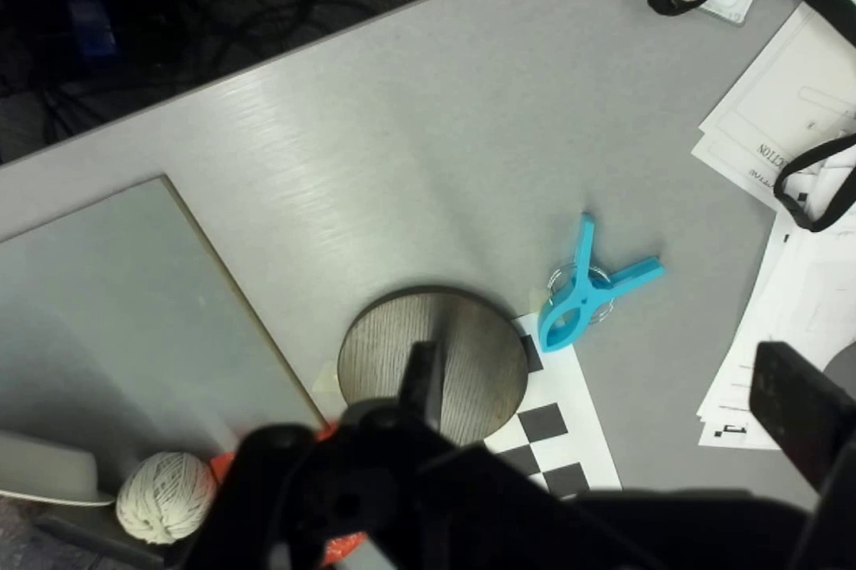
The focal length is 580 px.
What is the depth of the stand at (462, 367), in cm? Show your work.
Actual size: about 16.3 cm
Opposite edges: (350, 327), (525, 390)
Size in pixels = sqrt((525 - 350)^2 + (390 - 327)^2) = 186 px
Distance = focal length * actual size / size in pixels = 580 * 16.3 / 186 = 50.8 cm
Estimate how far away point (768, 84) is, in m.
0.42
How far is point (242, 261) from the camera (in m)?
0.47
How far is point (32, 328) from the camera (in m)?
0.50
